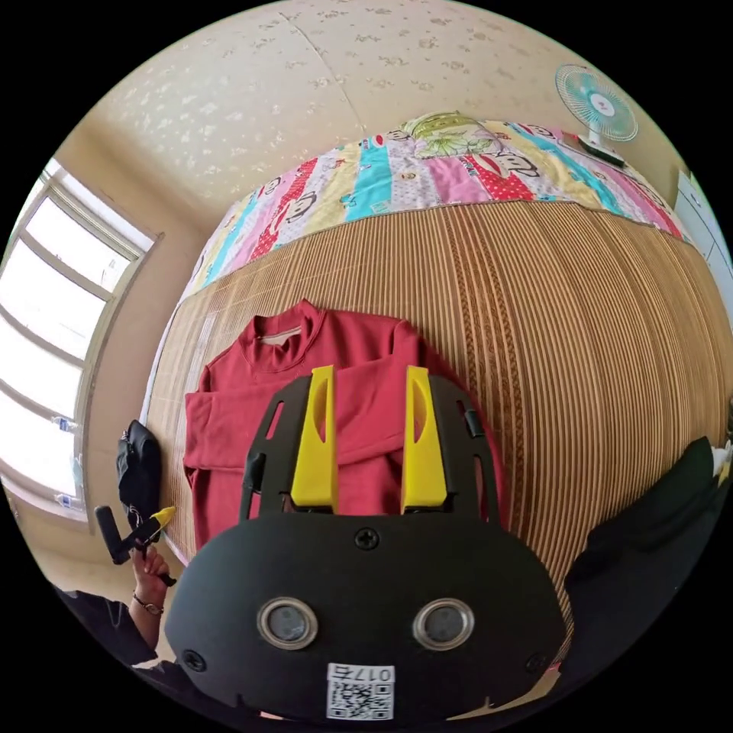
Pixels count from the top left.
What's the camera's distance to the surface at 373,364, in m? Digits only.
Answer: 0.240
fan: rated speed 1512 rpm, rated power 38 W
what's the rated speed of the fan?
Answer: 1512 rpm
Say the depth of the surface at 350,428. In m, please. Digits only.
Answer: 0.235
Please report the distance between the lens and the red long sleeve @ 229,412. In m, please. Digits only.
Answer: 0.316
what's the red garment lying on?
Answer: It's lying on a brown slatted mat, like a bamboo one, on a bed.
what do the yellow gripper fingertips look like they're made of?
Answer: plastic
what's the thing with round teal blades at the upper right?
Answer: an electric fan
